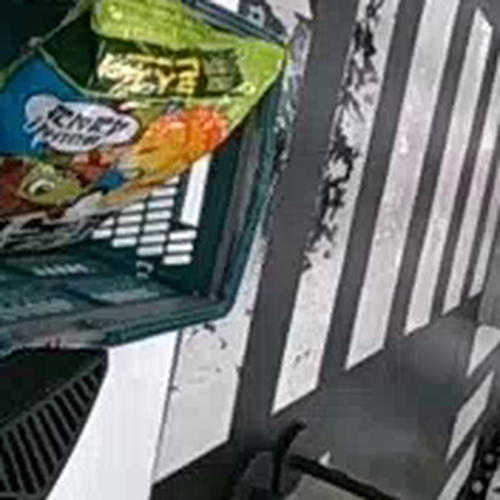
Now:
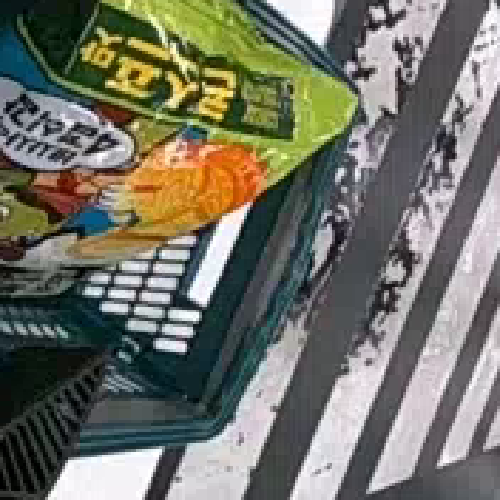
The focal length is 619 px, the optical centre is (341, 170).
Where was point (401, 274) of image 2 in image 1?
[343, 169]
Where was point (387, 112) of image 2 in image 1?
[303, 18]
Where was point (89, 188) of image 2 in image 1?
[109, 159]
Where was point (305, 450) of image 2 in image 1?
[284, 341]
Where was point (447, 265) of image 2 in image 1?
[384, 154]
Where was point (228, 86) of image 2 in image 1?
[194, 68]
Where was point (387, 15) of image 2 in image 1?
out of view
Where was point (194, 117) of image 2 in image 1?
[175, 95]
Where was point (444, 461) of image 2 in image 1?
[410, 329]
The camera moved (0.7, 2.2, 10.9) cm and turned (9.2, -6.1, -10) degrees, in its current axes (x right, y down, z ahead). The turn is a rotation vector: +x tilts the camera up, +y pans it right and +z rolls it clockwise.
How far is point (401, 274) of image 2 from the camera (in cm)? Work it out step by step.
In image 1: (343, 169)
Lens distortion: small
Without the rotation = (343, 169) rotated by (-9.2, 6.1, 10) degrees = (401, 275)
Parallax in y = 275 - 274 = 1 px, too small to triangulate
Depth by eye ~ 257.6 cm
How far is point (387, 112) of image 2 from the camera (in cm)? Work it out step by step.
In image 1: (303, 18)
Lens distortion: small
Without the rotation = (303, 18) rotated by (-9.2, 6.1, 10) degrees = (387, 121)
Parallax in y = 121 - 112 = 9 px, too small to triangulate
Depth by eye ~ 211.9 cm
